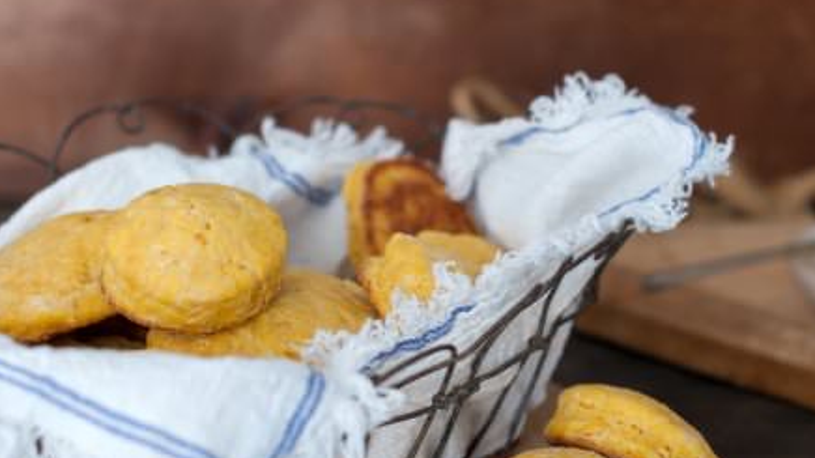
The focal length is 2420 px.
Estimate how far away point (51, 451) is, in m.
0.69
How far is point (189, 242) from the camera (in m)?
0.70
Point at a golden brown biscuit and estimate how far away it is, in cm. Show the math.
Pixel: (281, 320)
Edge pixels: (148, 346), (365, 296)
Span in the image = √((365 − 148)² + (346 − 296)²) = 223 px
Real span ≈ 6.8 cm
Depth = focal length × real span ÷ span in the image = 2420 × 6.8 ÷ 223 = 73.8 cm
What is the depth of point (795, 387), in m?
0.95
